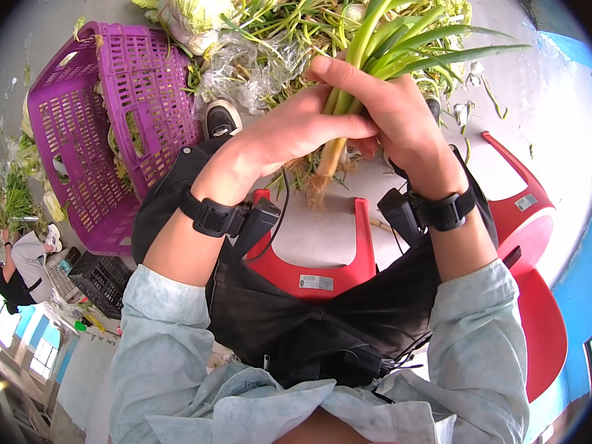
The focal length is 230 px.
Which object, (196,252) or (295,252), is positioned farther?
(295,252)

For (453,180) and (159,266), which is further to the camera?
(159,266)

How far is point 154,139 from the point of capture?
446 mm

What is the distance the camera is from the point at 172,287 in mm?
216

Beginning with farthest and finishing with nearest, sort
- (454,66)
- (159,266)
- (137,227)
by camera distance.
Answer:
1. (454,66)
2. (137,227)
3. (159,266)

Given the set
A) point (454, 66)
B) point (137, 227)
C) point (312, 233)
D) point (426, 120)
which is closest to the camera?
point (426, 120)

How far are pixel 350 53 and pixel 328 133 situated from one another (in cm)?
7.6

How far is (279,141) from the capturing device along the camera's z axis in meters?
0.18

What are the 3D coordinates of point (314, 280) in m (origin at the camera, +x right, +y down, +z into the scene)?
(0.041, 0.128, 0.488)

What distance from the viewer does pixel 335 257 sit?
101.7cm

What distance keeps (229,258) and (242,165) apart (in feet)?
0.57

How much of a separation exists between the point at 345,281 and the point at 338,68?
0.45 metres

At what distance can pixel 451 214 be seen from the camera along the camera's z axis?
0.18 meters

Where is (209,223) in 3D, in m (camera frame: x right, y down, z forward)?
(-0.084, 0.001, 0.213)

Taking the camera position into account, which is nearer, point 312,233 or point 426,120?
point 426,120

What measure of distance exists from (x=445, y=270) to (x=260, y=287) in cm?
28.2

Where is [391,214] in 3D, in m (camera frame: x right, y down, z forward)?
(0.098, -0.008, 0.221)

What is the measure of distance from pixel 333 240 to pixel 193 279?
0.78 m

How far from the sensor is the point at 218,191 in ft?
0.68

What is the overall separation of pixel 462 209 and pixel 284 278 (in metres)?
0.39

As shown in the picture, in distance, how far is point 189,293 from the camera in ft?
0.76

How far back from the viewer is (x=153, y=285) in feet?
0.68

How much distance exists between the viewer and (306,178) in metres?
0.78
